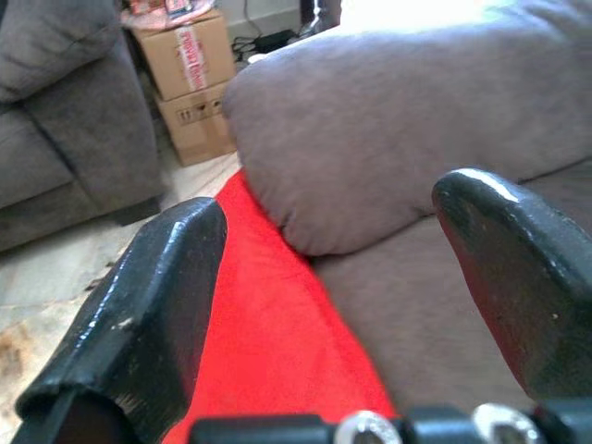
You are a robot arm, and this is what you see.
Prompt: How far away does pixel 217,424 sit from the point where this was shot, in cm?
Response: 4.9 cm

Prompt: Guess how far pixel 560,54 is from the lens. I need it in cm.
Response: 45.4 cm

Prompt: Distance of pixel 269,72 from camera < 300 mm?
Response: no

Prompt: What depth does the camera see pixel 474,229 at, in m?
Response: 0.085 m

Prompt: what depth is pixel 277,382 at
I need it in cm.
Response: 31.9 cm

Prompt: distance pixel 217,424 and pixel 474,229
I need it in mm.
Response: 68 mm

